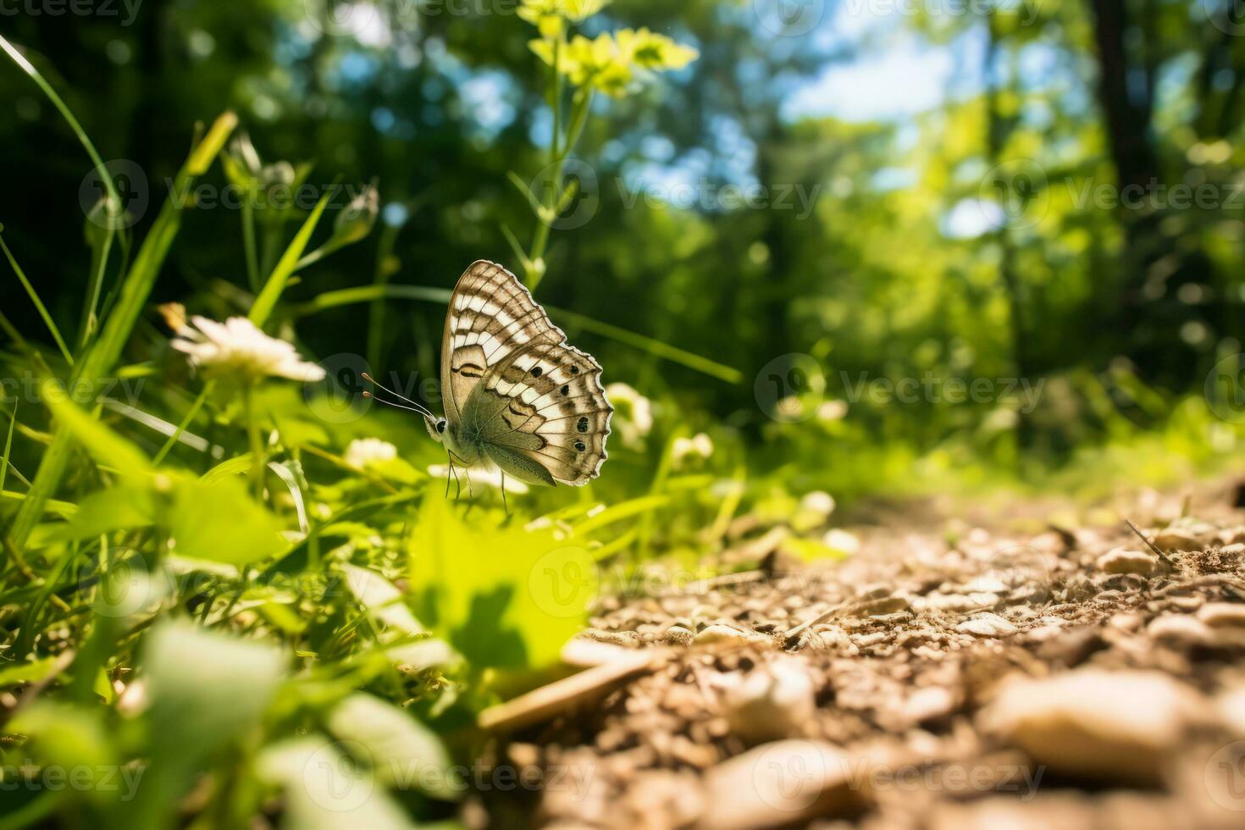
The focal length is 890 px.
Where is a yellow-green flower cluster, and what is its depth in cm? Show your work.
Location: (615, 58)
Edges: (540, 58), (699, 53)
Apparent size = √((699 - 540)² + (58 - 53)²) = 159 px
True size ≈ 3.1 cm
Depth = focal length × true size / apparent size = 890 × 3.1 / 159 = 17.4 cm
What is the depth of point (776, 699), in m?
0.101
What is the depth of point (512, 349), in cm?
18.7
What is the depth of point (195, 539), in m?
0.098
